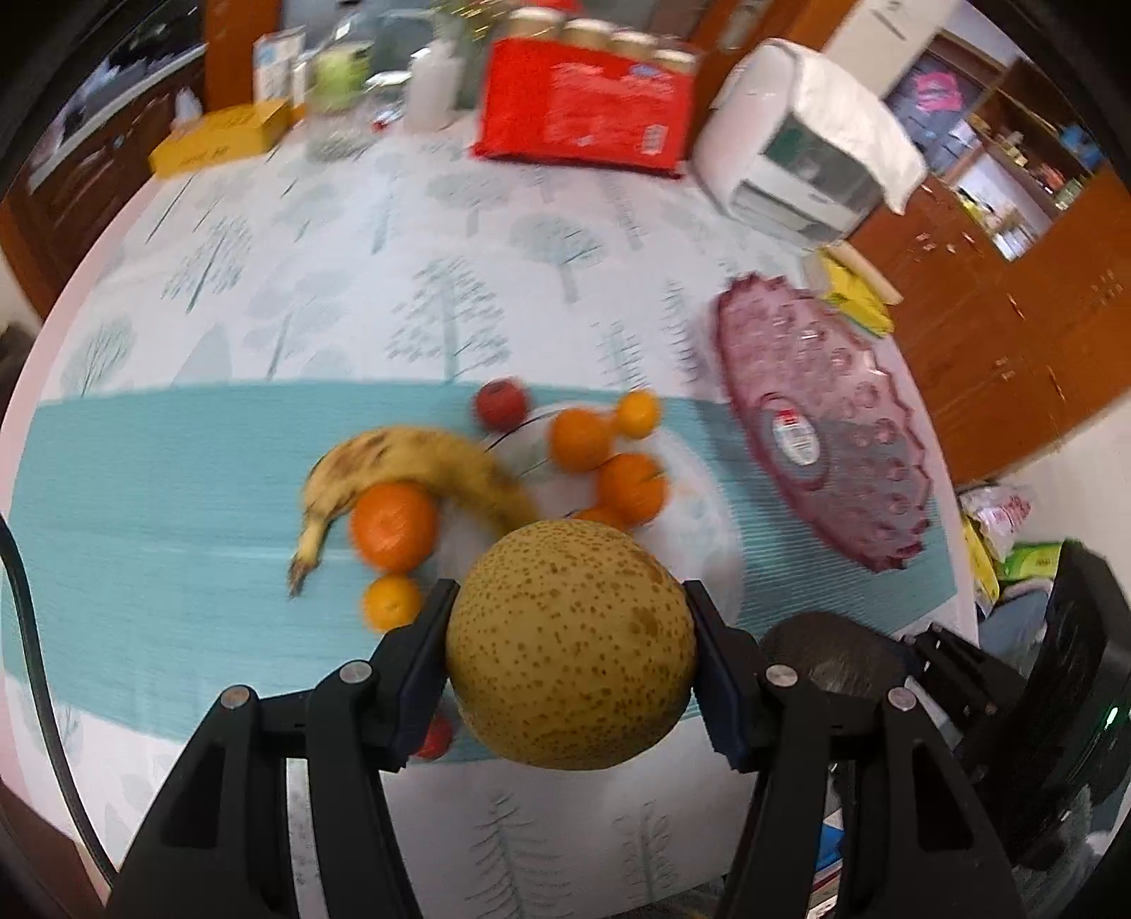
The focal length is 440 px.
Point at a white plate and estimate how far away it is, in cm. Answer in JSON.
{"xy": [707, 524], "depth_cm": 29.3}
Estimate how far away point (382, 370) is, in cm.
26.3
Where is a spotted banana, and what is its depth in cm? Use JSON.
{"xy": [418, 460], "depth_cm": 21.9}
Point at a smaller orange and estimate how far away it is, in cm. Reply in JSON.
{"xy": [391, 601], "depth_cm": 18.4}
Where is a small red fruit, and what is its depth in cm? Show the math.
Pixel: (500, 404)
Edge pixels: (477, 421), (526, 389)
Size in the image = √((526 - 477)² + (421 - 389)²) = 59 px
Real size ≈ 3.4 cm
Distance from the camera = focal length × real size / size in the image = 440 × 3.4 / 59 = 25.4 cm
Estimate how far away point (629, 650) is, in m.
0.081
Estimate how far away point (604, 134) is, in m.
0.396
